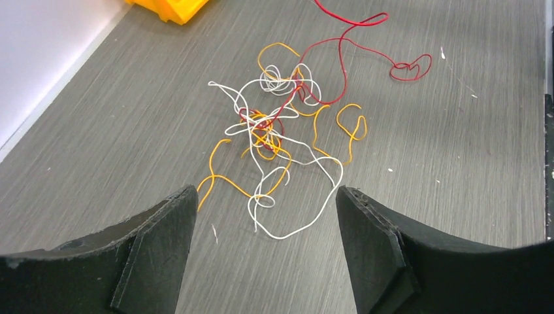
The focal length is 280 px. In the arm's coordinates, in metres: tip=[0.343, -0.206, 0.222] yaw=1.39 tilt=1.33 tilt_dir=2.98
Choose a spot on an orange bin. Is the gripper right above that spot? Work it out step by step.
Orange bin: pixel (176, 14)
Spot straight below the gripper: (284, 250)
Error right in the picture ≈ -0.171 m
Error up in the picture ≈ 0.365 m
Picture right, in the arm's axes = (cos(yaw), sin(yaw)) = (cos(1.39), sin(1.39)) = (0.180, 0.984)
Picture up, in the arm's axes = (-sin(yaw), cos(yaw)) = (-0.984, 0.180)
Move = error right × picture right + error up × picture up = -0.171 × (0.180, 0.984) + 0.365 × (-0.984, 0.180) = (-0.390, -0.103) m
Target = tip + move = (0.343, -0.206) + (-0.390, -0.103) = (-0.047, -0.309) m
Length of the move = √((-0.390)² + (-0.103)²) = 0.403 m
Lined up (within 0.02 m)? 0.403 ≥ 0.02, so no
